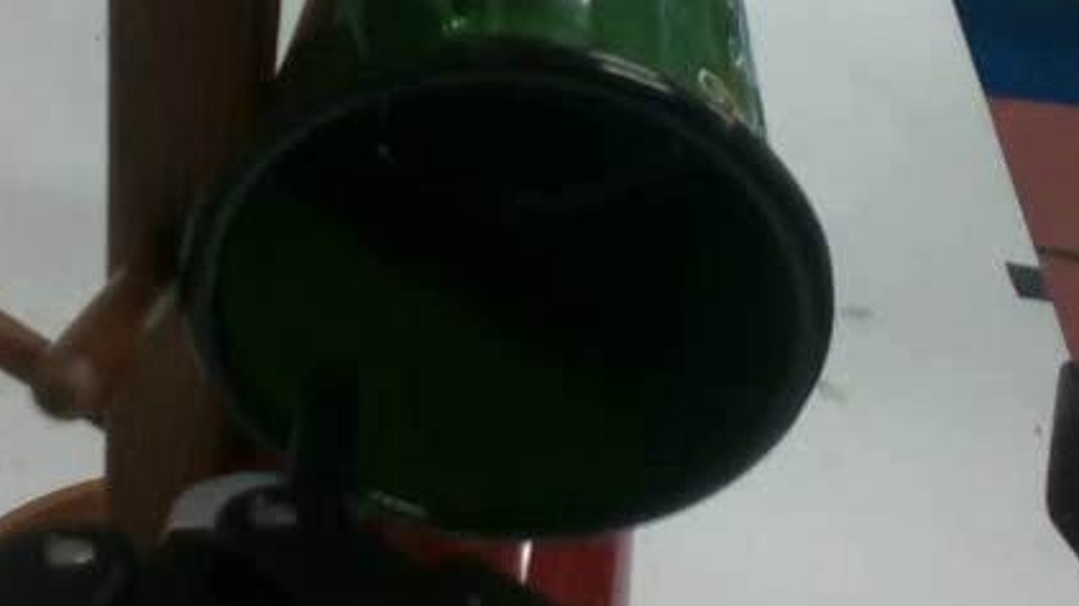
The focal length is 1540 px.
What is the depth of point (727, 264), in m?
0.25
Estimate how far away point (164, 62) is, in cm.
22.5
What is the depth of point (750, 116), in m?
0.21
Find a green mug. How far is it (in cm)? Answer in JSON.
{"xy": [510, 210], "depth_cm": 29.3}
